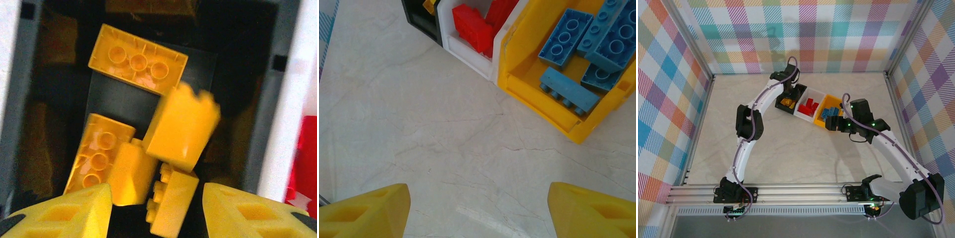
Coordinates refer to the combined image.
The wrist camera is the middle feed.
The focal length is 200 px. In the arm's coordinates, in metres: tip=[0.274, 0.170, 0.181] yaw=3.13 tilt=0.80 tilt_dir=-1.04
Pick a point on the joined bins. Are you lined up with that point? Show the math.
Joined bins: pixel (470, 59)
Going straight down, the gripper lands at: (543, 172)
Offset right in the image ≈ -0.081 m
Offset up in the image ≈ 0.155 m
Image right, in the arm's axes = (cos(yaw), sin(yaw)) = (cos(3.13), sin(3.13)) = (-1.000, 0.012)
Image up, in the arm's axes = (-sin(yaw), cos(yaw)) = (-0.012, -1.000)
Move = offset right * image right + offset up * image up = -0.081 * (-1.000, 0.012) + 0.155 * (-0.012, -1.000) = (0.079, -0.156) m
Target = tip + move = (0.274, 0.170) + (0.079, -0.156) = (0.353, 0.014) m
Length of the move = sqrt(0.079^2 + (-0.156)^2) = 0.175 m
Lined up (within 0.02 m)? 0.175 >= 0.02, so no
